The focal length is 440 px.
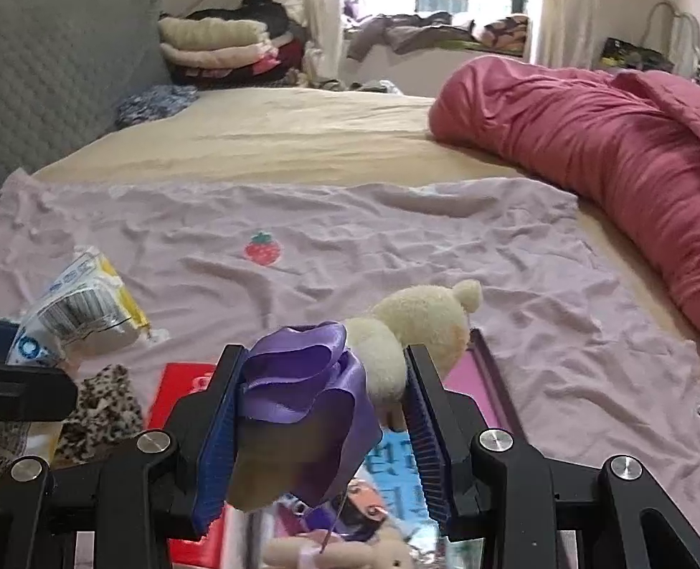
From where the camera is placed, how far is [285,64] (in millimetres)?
1986

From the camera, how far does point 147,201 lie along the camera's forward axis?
752mm

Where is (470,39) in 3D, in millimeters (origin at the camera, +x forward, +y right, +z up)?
(2691, 870, 1694)

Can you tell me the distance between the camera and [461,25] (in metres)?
2.79

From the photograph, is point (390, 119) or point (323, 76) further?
point (323, 76)

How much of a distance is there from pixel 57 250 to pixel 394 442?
604 millimetres

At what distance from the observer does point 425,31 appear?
263.4cm

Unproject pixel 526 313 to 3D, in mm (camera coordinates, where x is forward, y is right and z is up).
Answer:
(538, 226, -40)

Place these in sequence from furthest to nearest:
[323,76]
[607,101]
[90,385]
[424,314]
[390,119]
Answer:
[323,76] → [390,119] → [607,101] → [90,385] → [424,314]

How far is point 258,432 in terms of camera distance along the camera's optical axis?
0.318 ft

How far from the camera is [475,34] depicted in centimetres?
267.8

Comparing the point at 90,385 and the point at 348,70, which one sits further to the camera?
the point at 348,70

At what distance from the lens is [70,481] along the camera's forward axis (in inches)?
2.68

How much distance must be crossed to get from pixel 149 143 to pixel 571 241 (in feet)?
3.49

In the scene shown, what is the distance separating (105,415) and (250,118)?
1222 mm

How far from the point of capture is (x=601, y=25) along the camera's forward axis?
250.5cm

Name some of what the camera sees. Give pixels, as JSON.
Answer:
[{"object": "plush bear", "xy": [401, 332]}]

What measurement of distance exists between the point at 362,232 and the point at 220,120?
85.1cm
